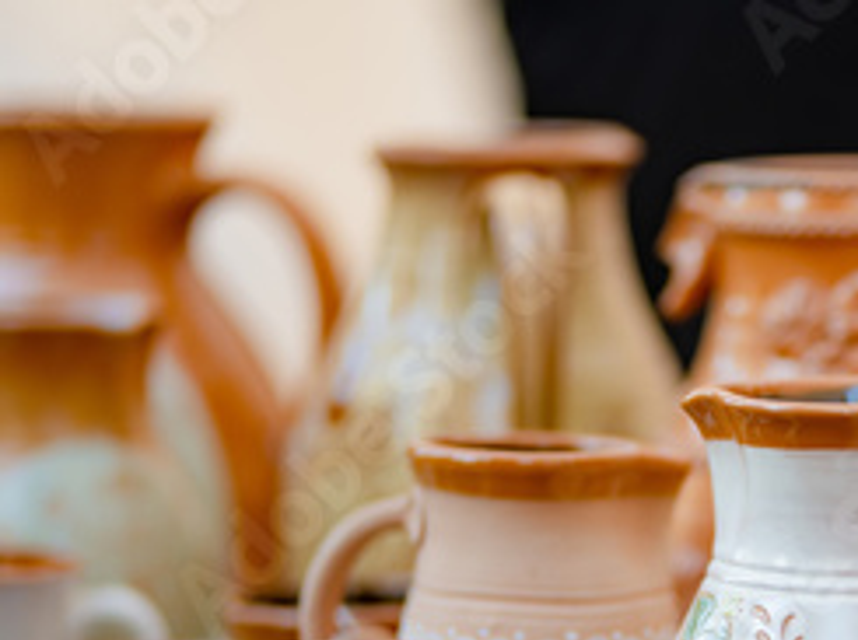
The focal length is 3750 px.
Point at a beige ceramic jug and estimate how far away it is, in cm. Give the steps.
Location: (520, 543)
Opposite edges: (313, 564), (667, 529)
Size in pixels = sqrt((667 - 313)^2 + (564 - 529)^2) = 356 px
Actual size: about 10.5 cm
Distance = focal length * actual size / size in pixels = 3750 * 10.5 / 356 = 110.6 cm
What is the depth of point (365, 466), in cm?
136.3
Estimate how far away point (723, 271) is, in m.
1.336
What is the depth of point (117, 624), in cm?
123.9
